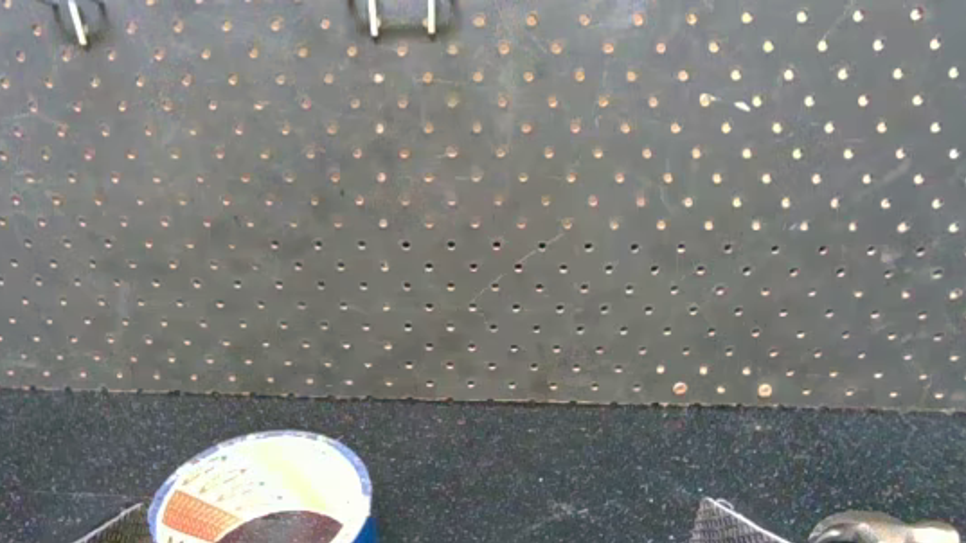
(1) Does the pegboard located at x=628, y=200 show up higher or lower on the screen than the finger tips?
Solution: higher
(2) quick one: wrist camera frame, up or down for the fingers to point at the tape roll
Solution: down
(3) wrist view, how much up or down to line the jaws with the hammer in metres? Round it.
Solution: down by 0.13
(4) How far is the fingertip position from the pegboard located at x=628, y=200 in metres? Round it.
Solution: 0.27
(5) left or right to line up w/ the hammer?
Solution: right
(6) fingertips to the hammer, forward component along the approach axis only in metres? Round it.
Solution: 0.12
